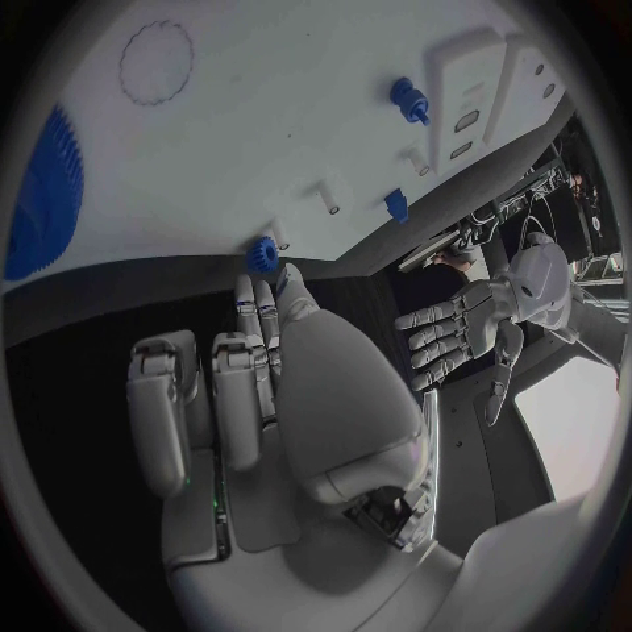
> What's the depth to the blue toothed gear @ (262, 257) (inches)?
5.0 in.
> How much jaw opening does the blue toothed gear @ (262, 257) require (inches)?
I'd put it at 1.0 in.
